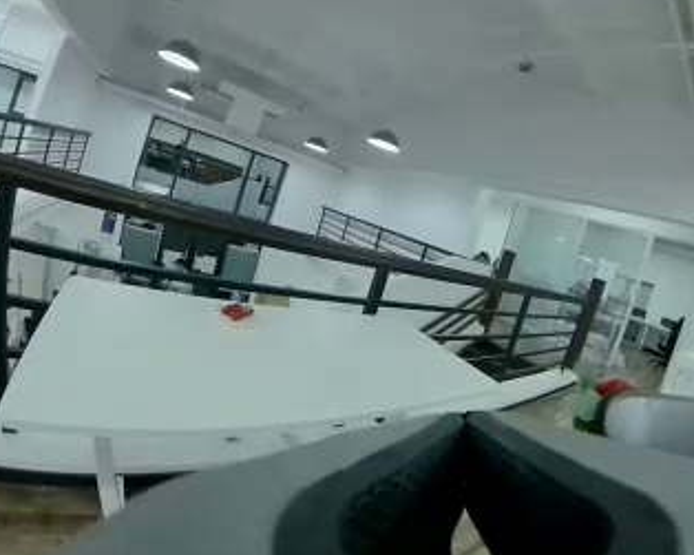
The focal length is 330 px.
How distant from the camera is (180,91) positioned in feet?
19.516

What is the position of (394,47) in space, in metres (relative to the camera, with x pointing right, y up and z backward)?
(0.496, 3.377, -4.342)

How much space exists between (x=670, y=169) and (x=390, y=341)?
3.836m

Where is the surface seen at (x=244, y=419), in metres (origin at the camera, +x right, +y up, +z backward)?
(-0.207, -0.268, -0.655)

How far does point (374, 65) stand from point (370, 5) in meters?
1.445

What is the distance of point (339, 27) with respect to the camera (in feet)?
14.081

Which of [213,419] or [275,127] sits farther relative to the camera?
[275,127]

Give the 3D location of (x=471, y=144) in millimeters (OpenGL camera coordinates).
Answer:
(1932, 2189, -4939)

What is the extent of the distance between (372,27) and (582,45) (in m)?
2.853

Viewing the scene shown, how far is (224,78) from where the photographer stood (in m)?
6.404

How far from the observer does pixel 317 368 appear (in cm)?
92.3

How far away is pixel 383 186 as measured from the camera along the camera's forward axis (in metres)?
6.905

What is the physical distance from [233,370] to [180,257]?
354.45 inches

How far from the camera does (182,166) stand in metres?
7.570

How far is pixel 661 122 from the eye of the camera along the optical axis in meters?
2.505

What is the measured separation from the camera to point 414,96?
18.222ft

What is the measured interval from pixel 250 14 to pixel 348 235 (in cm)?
435.8

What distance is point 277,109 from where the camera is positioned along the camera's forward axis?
691.4 centimetres

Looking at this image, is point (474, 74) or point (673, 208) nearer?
point (673, 208)

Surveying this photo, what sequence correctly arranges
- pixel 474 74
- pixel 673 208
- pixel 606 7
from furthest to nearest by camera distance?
1. pixel 474 74
2. pixel 673 208
3. pixel 606 7

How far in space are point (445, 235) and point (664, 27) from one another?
4448mm

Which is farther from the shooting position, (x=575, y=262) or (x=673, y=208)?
(x=575, y=262)

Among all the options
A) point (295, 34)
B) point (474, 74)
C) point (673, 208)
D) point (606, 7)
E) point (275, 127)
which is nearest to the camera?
point (606, 7)
